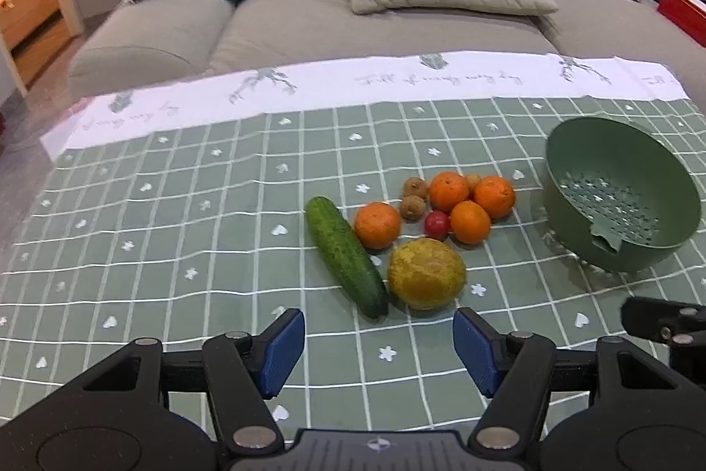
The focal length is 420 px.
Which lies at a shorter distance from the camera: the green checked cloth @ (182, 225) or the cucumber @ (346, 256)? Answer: The cucumber
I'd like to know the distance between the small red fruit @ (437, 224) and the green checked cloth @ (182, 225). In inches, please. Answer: About 11.1 inches
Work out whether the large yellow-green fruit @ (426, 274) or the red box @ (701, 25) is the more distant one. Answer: The red box
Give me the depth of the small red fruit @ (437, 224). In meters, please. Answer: About 0.408 meters
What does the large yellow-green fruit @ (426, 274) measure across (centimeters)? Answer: About 6.7 centimeters
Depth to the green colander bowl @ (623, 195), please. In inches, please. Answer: About 17.9 inches
